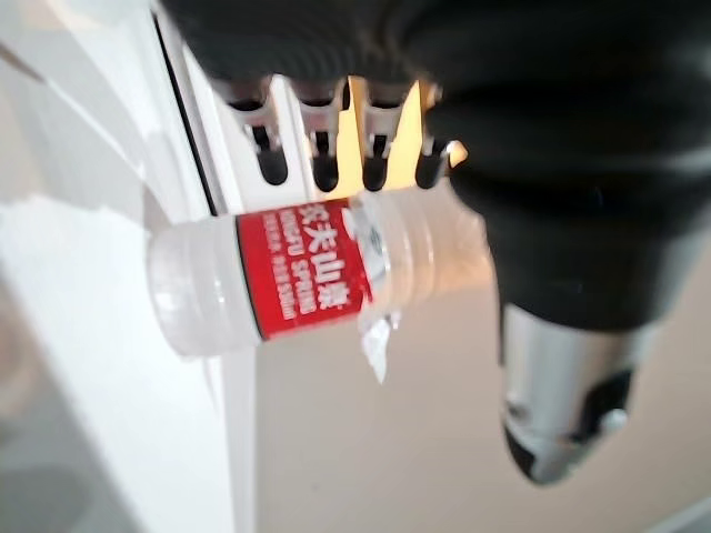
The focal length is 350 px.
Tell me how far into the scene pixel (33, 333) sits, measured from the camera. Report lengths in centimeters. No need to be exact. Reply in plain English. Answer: Seen from the camera, pixel (33, 333) lies at a depth of 7 centimetres.
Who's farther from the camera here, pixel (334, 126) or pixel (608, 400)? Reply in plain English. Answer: In this photo, of pixel (334, 126) and pixel (608, 400), the more distant one is pixel (334, 126).
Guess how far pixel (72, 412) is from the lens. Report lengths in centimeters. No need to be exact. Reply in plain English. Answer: Seen from the camera, pixel (72, 412) lies at a depth of 8 centimetres.
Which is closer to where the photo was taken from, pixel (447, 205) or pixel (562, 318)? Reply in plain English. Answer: Depth-wise, of pixel (447, 205) and pixel (562, 318), the nearer is pixel (562, 318).
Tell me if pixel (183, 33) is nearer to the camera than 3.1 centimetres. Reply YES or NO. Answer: NO.
